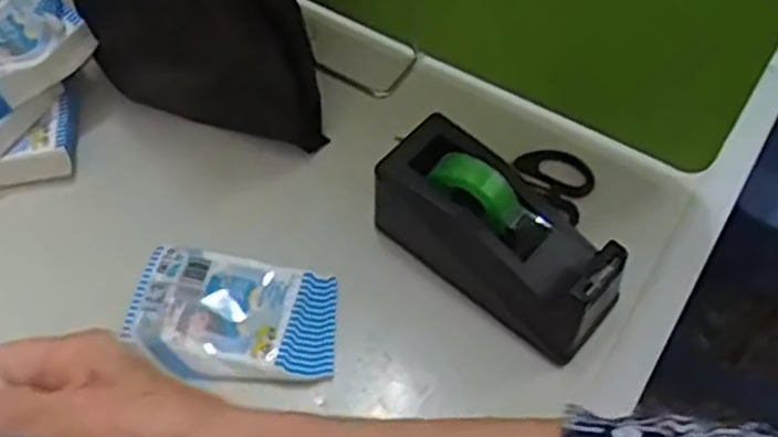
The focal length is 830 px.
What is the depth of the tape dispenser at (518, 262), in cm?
49.8
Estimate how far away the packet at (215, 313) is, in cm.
50.1
